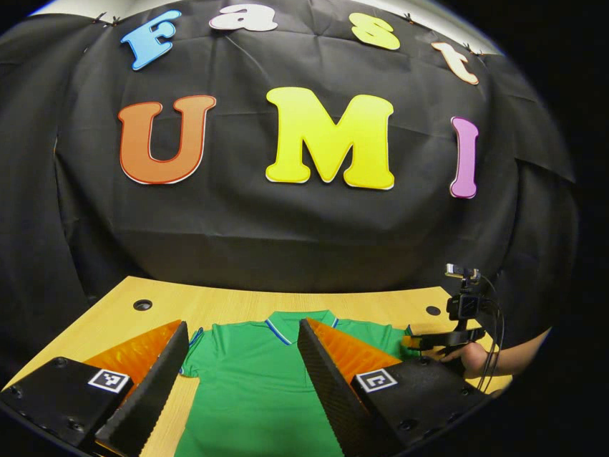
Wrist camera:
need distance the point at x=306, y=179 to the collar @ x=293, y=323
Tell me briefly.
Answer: Close to 15.7 inches.
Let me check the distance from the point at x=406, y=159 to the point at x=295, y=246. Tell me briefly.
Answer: Straight line: 16.2 inches.
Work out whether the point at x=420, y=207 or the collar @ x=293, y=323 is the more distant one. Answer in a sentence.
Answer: The point at x=420, y=207 is deeper.
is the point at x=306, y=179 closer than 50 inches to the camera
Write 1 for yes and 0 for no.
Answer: 1
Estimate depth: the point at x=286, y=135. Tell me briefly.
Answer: Somewhere near 21.1 inches.
